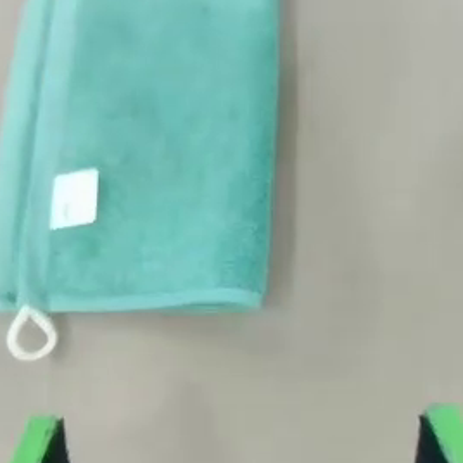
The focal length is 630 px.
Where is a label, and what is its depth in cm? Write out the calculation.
Position in the image: (76, 197)
Edge pixels: (74, 171), (74, 227)
Size in pixels = 227 - 171 = 56 px
True size ~ 3.5 cm
Depth = focal length * true size / size in pixels = 630 * 3.5 / 56 = 39.4 cm
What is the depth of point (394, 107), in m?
0.37
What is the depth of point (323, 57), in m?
0.38
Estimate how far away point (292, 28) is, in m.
0.39
